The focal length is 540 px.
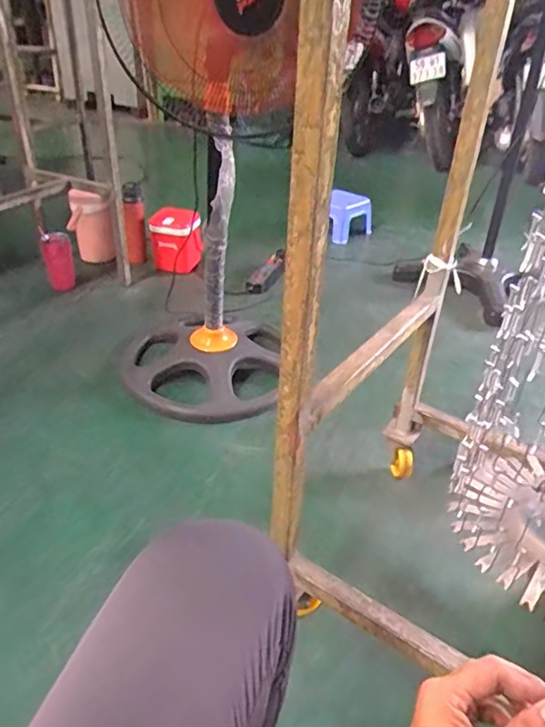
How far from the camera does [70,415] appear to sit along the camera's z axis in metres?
1.245

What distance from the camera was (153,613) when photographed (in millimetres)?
378

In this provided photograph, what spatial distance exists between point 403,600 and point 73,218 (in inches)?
58.82

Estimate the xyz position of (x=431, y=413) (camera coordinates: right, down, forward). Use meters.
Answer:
(0.321, 0.101, 1.093)

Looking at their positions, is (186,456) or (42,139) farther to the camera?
(42,139)

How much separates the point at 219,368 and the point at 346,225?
103.4 cm

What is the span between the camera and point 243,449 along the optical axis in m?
1.212

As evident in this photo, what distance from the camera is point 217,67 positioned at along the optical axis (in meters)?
1.103

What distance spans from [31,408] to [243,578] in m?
1.052

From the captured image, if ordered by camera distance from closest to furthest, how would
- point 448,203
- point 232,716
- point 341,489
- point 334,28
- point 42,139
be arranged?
point 232,716
point 334,28
point 448,203
point 341,489
point 42,139

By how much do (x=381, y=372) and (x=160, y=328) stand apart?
0.635 metres

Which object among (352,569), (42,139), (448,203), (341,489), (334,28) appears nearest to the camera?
(334,28)

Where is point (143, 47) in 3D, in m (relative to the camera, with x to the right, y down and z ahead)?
(-0.223, -0.548, 0.942)

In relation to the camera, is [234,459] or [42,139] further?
[42,139]

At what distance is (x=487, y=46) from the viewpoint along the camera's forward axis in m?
0.751

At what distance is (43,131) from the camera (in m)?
2.428

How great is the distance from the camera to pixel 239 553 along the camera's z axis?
1.277 ft

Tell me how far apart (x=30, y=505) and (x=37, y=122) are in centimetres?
189.1

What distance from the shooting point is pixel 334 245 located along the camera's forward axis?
2.119 meters

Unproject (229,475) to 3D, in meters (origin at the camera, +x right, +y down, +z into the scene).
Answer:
(-0.092, 0.237, 1.155)

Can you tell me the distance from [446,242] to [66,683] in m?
0.804

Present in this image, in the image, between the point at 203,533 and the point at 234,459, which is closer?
the point at 203,533

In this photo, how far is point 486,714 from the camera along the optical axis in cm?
42.3
